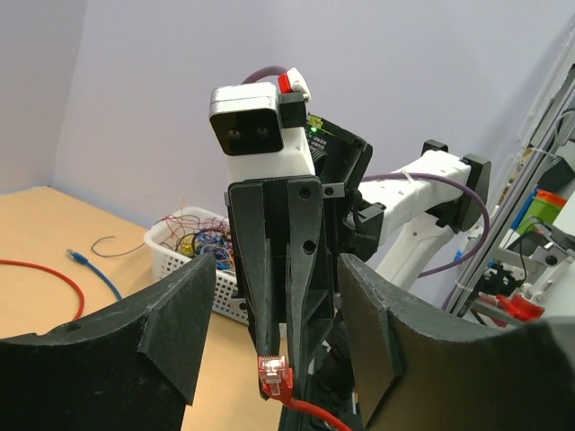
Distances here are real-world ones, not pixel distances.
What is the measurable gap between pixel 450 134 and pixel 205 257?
79.5cm

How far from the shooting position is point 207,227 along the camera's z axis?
816 mm

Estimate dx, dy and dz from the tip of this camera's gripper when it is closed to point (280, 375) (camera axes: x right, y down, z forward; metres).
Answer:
(0.002, 0.054, 0.008)

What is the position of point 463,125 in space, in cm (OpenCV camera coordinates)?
(38.9, -21.4, 78.5)

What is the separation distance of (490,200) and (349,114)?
1.256ft

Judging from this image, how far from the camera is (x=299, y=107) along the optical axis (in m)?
0.217

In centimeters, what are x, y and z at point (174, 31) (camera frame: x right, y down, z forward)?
(-25.8, -42.2, 77.9)

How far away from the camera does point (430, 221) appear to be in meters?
0.514

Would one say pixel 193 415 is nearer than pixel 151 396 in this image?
No

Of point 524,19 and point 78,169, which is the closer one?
point 524,19

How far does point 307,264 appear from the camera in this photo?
20.4 centimetres

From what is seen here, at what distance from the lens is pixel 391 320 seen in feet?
0.254

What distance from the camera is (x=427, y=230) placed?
20.32 inches

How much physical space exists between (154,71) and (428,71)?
2.017 feet

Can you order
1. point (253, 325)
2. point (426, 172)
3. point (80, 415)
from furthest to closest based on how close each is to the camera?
point (426, 172), point (253, 325), point (80, 415)

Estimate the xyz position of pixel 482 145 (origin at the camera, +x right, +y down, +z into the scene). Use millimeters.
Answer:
(436, -169, 791)

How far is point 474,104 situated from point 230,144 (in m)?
0.733

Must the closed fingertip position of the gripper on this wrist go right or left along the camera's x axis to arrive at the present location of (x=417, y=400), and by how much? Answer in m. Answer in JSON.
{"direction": "right", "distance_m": 0.029}

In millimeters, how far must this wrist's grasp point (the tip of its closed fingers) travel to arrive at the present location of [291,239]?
60

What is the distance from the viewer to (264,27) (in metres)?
0.761

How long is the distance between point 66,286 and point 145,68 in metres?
0.515

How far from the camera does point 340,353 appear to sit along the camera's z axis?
55.1cm

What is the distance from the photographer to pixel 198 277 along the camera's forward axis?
121 millimetres

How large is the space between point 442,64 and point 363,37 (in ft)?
0.593

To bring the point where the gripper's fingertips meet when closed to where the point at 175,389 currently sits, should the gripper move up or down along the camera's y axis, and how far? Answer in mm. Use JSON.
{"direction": "down", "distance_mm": 30}

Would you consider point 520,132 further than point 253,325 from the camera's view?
Yes

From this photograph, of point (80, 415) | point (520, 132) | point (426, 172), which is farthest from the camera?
point (520, 132)
